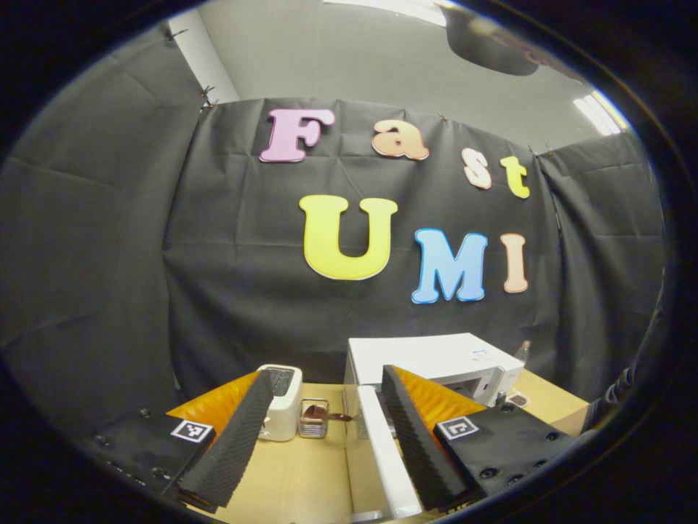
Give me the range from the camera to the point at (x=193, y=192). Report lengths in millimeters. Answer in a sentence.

The distance from the camera to the point at (x=193, y=192) is 688 mm.

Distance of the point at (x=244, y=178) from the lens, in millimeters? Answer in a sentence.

Judging by eye, the point at (x=244, y=178) is 758 mm from the camera.

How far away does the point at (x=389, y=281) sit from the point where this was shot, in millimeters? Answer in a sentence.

The point at (x=389, y=281) has a depth from the camera of 830 mm.

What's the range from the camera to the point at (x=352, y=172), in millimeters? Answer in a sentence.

The z-distance from the camera to the point at (x=352, y=172) is 850 mm.

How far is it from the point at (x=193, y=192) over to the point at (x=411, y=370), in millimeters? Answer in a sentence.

The segment joining the point at (x=193, y=192) and the point at (x=411, y=370) has a length of 948 mm.

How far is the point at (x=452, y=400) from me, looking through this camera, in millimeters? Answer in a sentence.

The camera is separated from the point at (x=452, y=400) by 93 mm.

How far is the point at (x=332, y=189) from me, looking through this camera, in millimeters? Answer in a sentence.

Measured from the camera, the point at (x=332, y=189) is 831 mm away.

